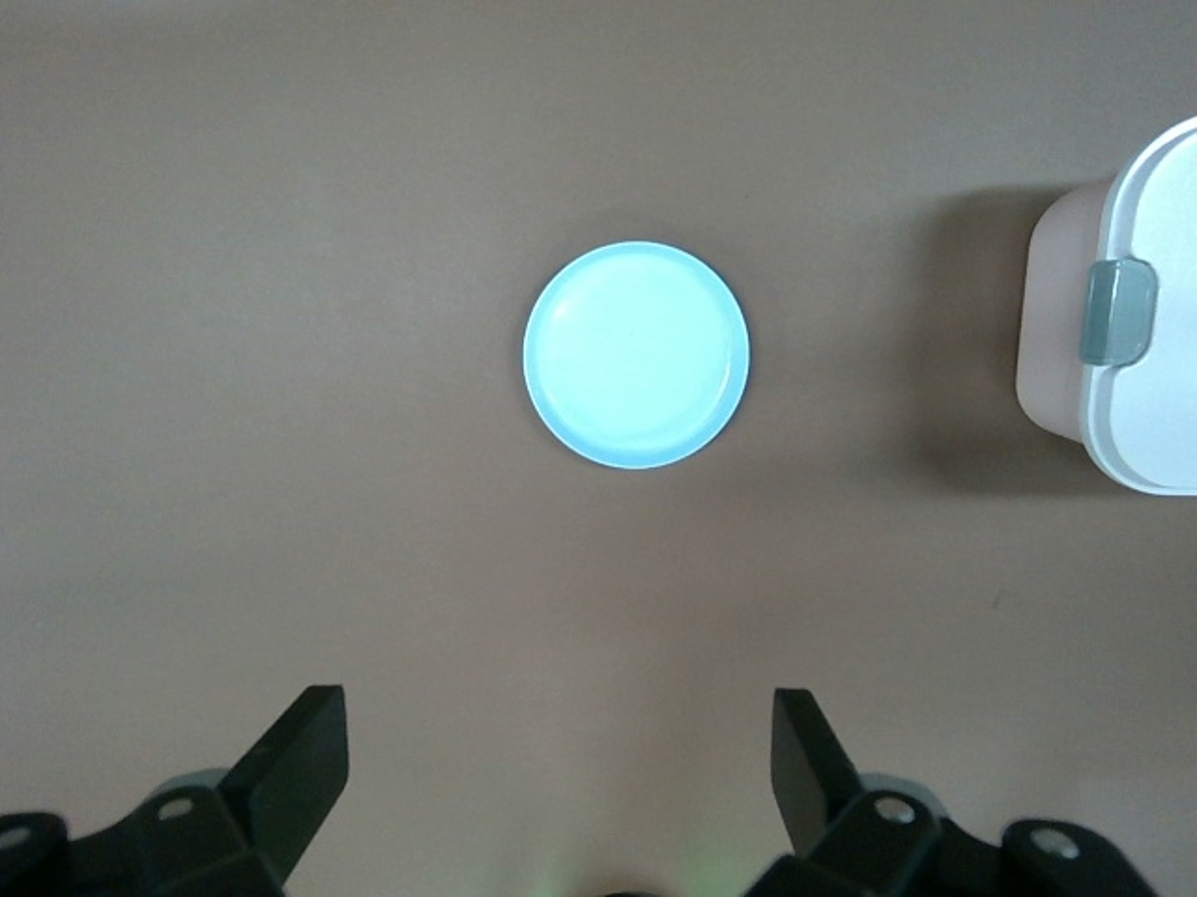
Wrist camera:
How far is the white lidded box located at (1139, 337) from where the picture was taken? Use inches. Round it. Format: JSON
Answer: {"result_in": 18}
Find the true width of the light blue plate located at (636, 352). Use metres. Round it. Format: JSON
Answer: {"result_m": 0.19}
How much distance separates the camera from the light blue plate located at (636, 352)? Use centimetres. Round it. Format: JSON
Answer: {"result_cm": 61}
